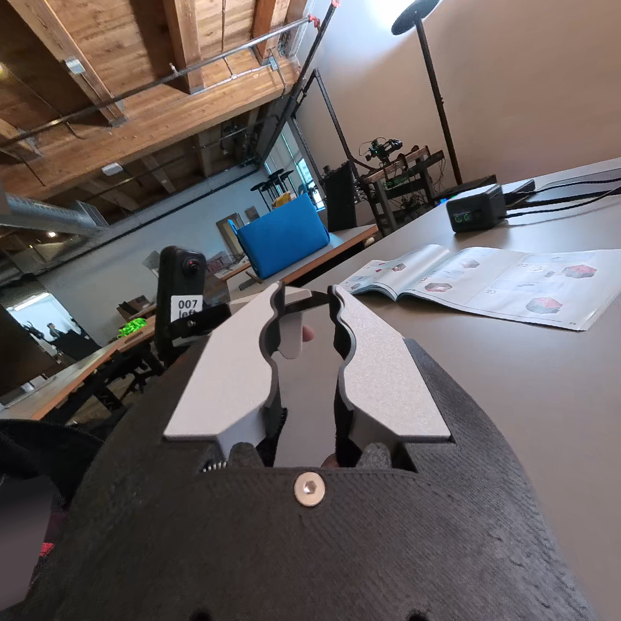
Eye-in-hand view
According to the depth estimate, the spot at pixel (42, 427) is 0.20 m from the camera.
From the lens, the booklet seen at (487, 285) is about 0.29 m away.
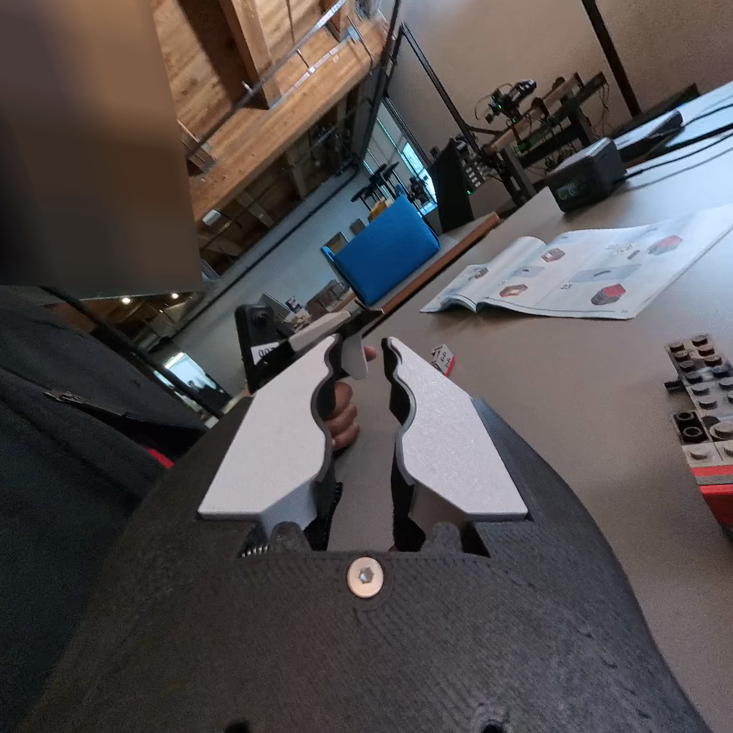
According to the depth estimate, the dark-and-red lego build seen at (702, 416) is 0.12 m from the camera.
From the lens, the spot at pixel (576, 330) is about 0.23 m away.
